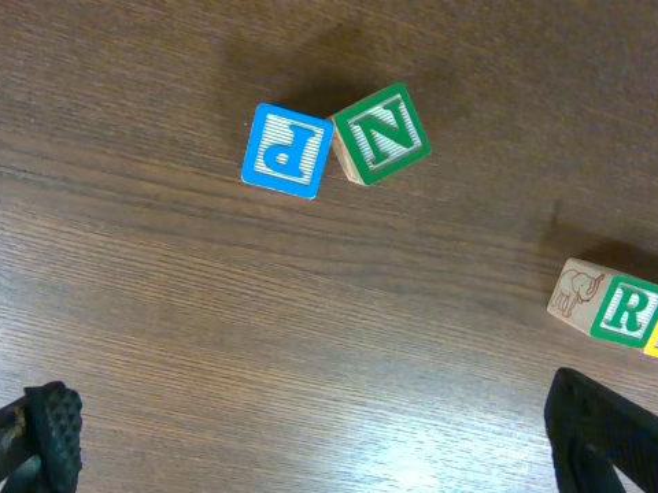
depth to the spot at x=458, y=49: 20.1 cm
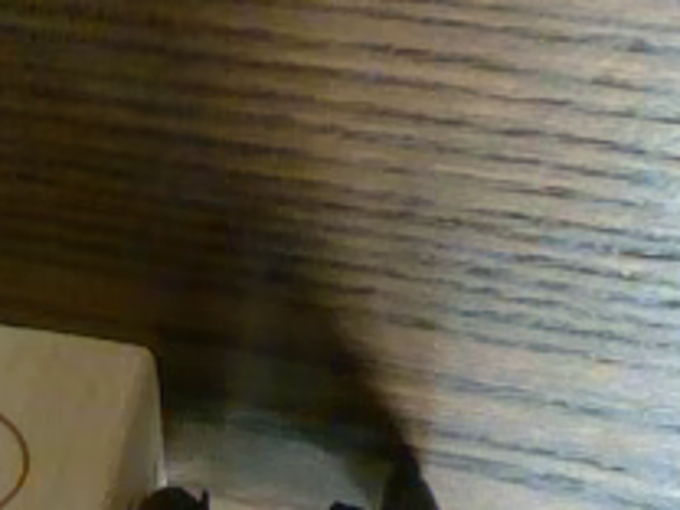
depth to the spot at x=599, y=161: 7.2 cm
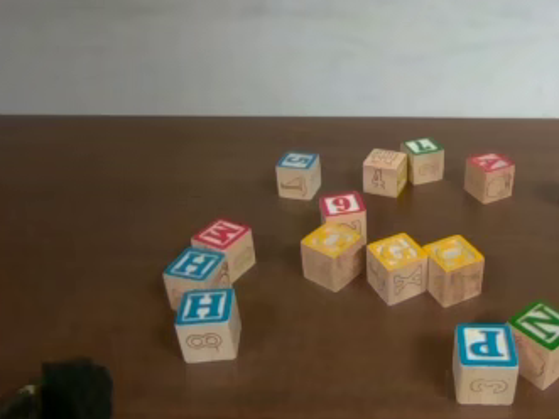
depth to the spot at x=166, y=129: 63.5 cm
